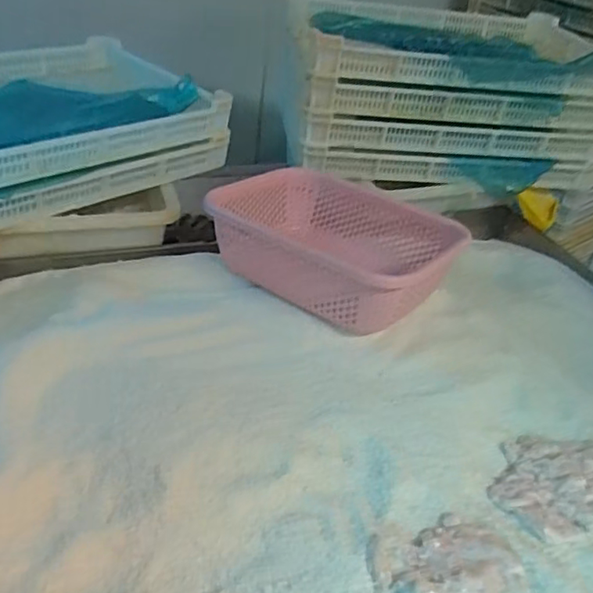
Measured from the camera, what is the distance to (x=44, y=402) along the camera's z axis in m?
0.57

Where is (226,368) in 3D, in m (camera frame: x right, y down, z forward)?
(-0.073, 0.075, 0.616)

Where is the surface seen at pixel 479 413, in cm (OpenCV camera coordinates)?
(19.6, 12.5, 63.0)

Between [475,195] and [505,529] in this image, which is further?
[475,195]

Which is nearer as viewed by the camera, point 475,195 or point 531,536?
point 531,536

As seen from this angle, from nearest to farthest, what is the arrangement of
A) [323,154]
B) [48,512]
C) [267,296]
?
[48,512] < [267,296] < [323,154]

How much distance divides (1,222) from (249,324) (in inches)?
11.33

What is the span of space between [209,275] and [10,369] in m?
0.24

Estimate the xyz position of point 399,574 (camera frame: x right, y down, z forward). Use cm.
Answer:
(8.3, 22.5, 47.8)

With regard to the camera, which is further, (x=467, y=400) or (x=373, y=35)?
(x=373, y=35)

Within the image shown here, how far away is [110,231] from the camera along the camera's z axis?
2.345 ft

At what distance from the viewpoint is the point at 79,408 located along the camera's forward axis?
565 millimetres

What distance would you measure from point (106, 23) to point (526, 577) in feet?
2.43

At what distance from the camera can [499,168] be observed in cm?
81.5

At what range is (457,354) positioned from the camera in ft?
2.17

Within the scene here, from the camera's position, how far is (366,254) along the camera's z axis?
30.62 inches

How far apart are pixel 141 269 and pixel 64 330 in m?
0.14

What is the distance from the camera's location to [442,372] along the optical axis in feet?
2.12

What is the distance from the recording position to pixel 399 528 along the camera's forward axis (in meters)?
0.51

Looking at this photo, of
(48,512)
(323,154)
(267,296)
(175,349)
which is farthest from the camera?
(323,154)

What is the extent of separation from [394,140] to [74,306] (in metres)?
0.44

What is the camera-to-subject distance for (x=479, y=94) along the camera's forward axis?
0.72m

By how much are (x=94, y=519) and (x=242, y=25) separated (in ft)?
2.00
